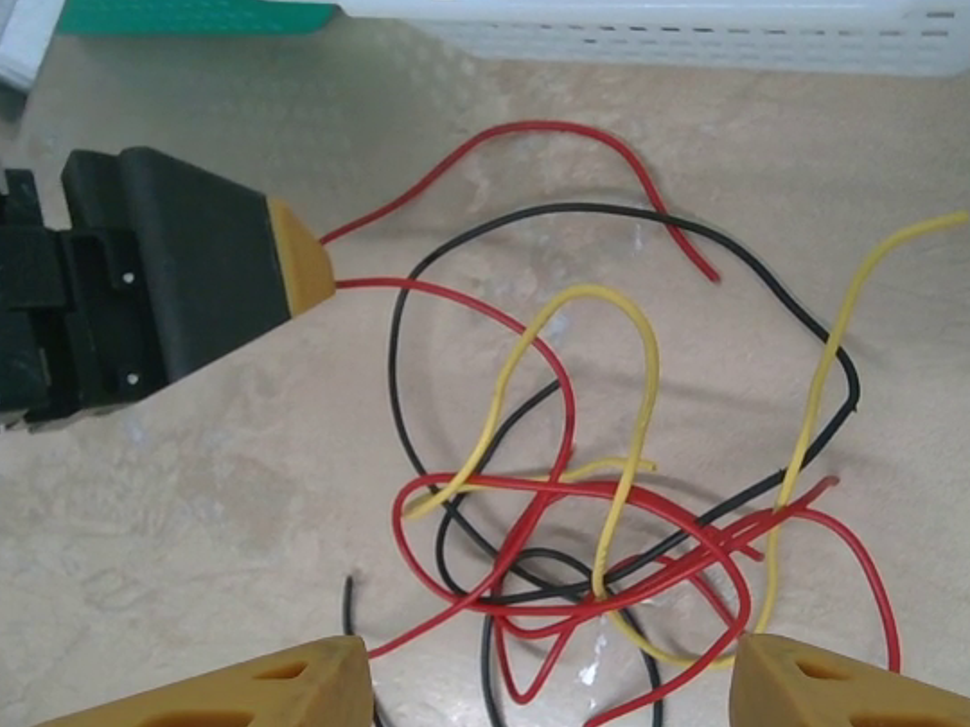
Which side edge of the image, right or left, would the teal basket seen at [189, 22] reach first if pushed sideways along the shortest route out? -> left
Does a leftward nudge carry the white basket seen at [913, 42] toward the centre or away from the centre of the image? -> toward the centre
Is a left pan the correct fix for the teal basket seen at [189, 22] being off-centre? -> yes
